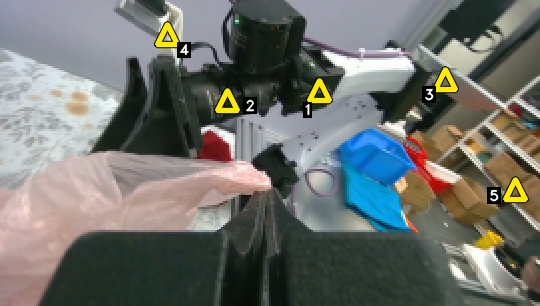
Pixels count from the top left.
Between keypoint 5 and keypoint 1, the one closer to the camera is keypoint 1.
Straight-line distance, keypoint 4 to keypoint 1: 173 mm.
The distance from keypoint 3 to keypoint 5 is 3238 mm.
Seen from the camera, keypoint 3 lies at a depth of 486 mm.
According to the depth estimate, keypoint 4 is 235 mm from the camera.
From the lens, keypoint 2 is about 281 mm away.
